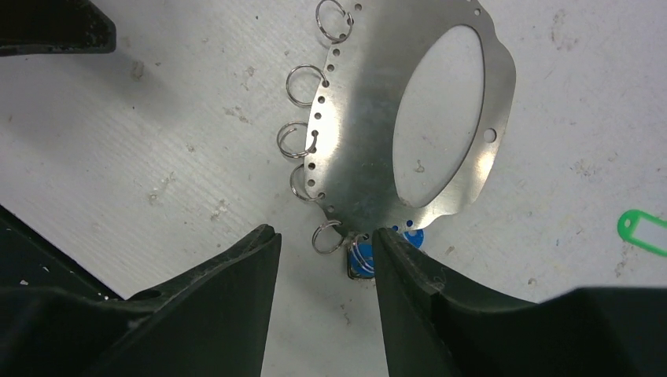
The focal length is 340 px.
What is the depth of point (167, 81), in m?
0.193
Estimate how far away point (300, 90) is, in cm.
20.1
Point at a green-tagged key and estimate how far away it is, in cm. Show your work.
Position in the image: (643, 228)
Edge pixels: (639, 246), (651, 215)
Size in the image = sqrt((651 - 639)^2 + (246 - 215)^2) = 33 px
Real size ≈ 2.2 cm
Depth = focal length * real size / size in the image = 340 * 2.2 / 33 = 22.7 cm
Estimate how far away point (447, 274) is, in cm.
8.8
